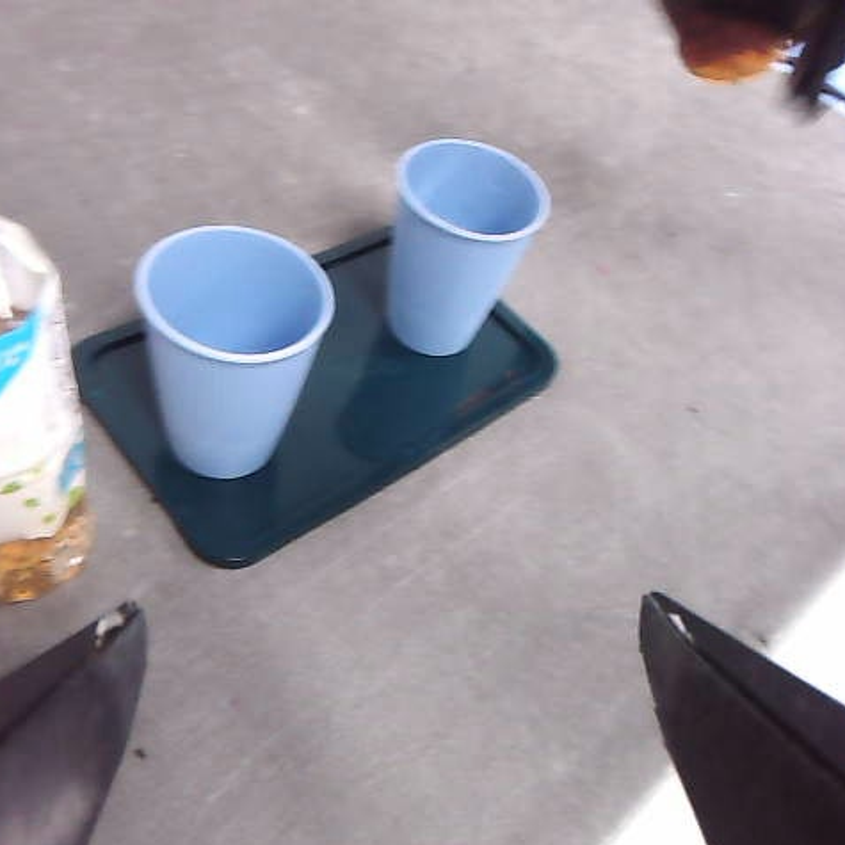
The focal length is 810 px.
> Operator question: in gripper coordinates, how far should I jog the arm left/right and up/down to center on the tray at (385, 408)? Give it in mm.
7 millimetres to the left; 84 millimetres down
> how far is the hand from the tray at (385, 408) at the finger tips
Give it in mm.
352 millimetres
